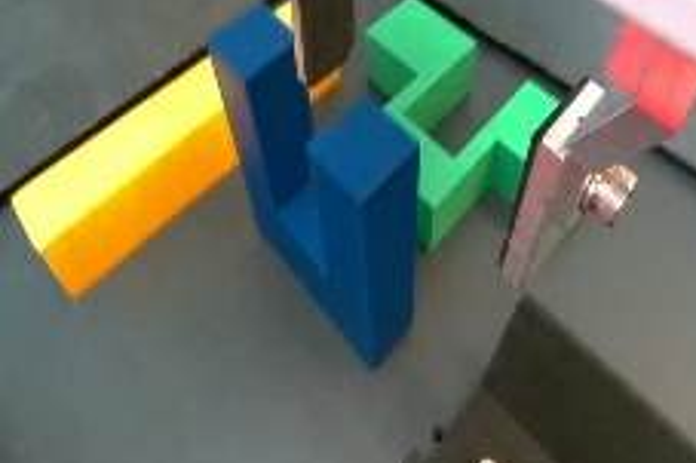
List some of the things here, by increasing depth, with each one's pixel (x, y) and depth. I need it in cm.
1. blue U-shaped block: [338, 203]; 17.6 cm
2. yellow block: [99, 203]; 25.0 cm
3. yellow block: [283, 13]; 31.8 cm

